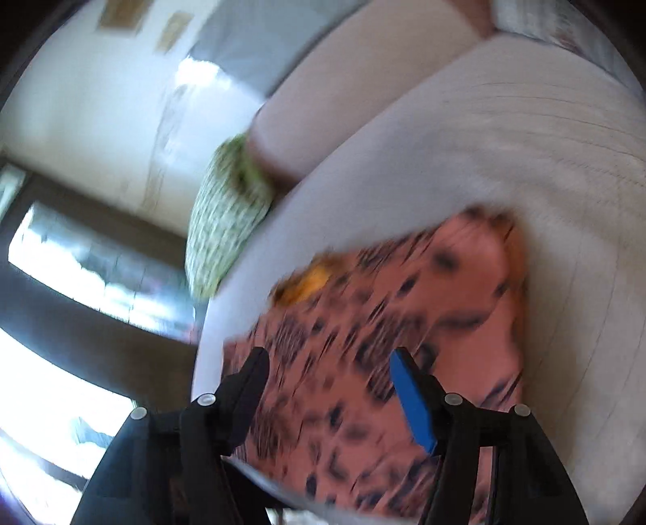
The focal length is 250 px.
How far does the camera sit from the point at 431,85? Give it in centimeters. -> 30.8 centimeters
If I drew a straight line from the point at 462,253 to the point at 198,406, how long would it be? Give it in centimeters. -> 17.9 centimeters
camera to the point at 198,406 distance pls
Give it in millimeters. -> 68 millimeters
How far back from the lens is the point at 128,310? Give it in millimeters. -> 1006 millimeters
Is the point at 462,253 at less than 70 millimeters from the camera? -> no
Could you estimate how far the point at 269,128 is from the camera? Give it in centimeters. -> 55.6 centimeters
